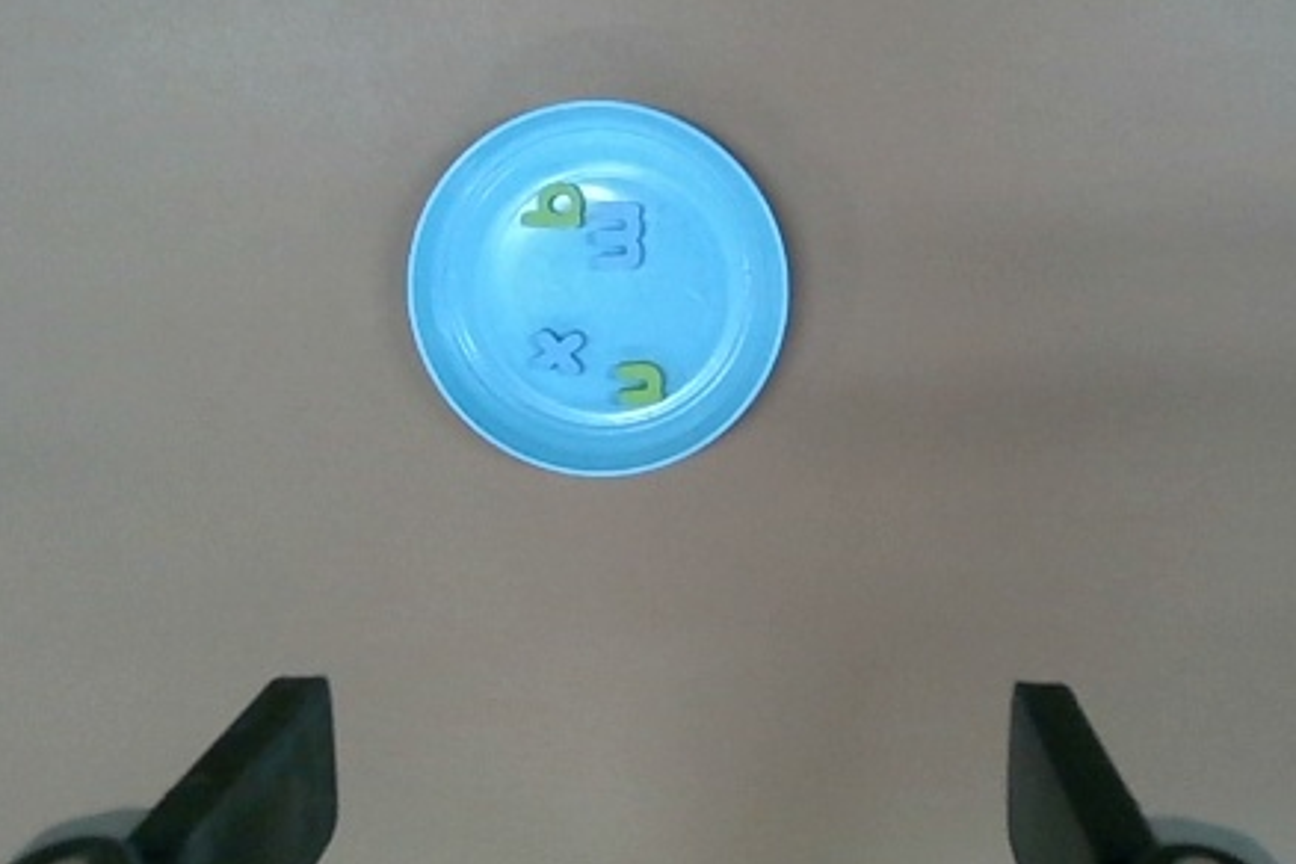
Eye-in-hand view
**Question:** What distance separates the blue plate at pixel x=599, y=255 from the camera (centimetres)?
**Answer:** 62 cm.

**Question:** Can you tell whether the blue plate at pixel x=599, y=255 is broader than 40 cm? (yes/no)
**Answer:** No.

